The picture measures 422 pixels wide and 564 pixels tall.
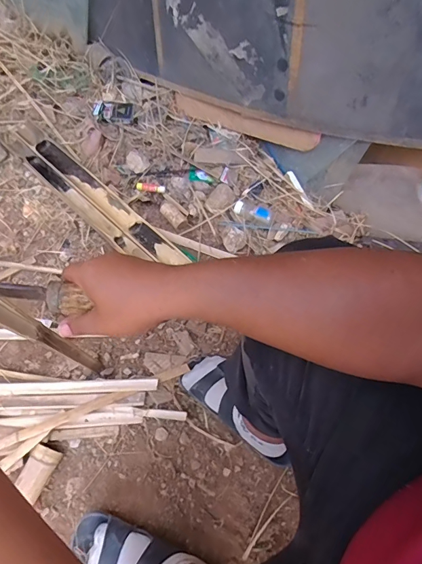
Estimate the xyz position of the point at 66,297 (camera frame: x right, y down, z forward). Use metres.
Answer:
(-0.138, 0.015, 0.368)

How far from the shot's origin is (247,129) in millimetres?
993

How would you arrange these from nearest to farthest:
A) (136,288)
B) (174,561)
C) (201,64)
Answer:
(136,288), (174,561), (201,64)

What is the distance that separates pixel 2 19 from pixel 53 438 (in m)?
1.326

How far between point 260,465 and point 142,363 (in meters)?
0.303

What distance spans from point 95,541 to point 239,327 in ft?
1.725

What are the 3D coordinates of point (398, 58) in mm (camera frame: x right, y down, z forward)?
(333, -397, 680)

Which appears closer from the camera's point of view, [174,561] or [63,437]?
[174,561]

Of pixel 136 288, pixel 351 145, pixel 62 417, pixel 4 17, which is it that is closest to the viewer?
pixel 136 288

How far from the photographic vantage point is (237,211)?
0.950 meters

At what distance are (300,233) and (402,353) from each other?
684mm

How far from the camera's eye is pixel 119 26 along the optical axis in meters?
1.118

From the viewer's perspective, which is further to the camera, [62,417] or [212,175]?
[212,175]

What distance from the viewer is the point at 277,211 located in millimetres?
940

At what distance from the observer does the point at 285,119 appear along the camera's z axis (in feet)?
2.945

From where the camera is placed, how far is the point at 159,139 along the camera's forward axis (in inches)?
41.06

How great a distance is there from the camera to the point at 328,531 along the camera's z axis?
0.347m

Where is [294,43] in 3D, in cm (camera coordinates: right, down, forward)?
(16.6, -47.7, 76.6)

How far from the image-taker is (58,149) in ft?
3.364

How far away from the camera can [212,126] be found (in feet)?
3.448

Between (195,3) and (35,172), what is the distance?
0.560 meters

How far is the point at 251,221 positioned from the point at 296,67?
1.115 ft

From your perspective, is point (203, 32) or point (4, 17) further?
point (4, 17)
